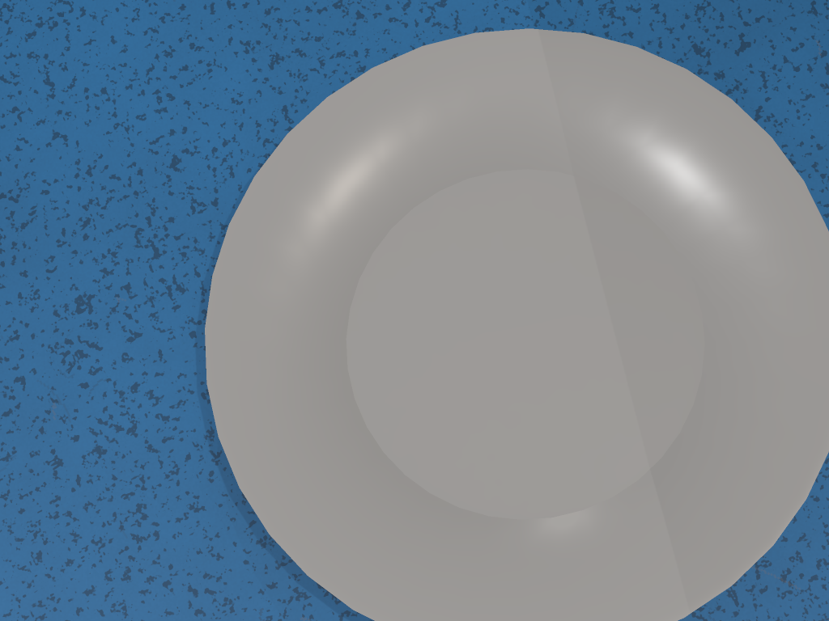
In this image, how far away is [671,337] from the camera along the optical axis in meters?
0.605

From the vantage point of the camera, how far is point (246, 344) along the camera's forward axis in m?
0.605

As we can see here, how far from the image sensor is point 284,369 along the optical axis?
0.605 m

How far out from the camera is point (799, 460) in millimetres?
585

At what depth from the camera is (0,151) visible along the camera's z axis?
636 millimetres

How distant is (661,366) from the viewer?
1.980 feet

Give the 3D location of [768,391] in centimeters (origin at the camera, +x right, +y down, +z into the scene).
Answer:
(9.6, 2.2, 59.3)

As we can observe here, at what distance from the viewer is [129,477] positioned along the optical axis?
613mm

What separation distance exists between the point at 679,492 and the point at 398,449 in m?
0.078

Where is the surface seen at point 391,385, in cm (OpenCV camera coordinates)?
(-0.6, 2.1, 60.8)

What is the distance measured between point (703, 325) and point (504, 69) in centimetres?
9.1

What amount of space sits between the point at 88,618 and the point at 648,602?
0.505 feet

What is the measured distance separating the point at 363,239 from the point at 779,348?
11.9 cm

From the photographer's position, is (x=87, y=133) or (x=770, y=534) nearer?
(x=770, y=534)

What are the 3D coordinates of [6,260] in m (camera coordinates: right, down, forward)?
(-0.117, -0.014, 0.629)

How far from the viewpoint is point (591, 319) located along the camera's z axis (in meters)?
0.608

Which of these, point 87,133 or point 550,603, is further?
point 87,133

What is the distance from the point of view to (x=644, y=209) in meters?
0.613

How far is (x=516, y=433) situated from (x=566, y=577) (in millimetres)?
43

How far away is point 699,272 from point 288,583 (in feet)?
0.466
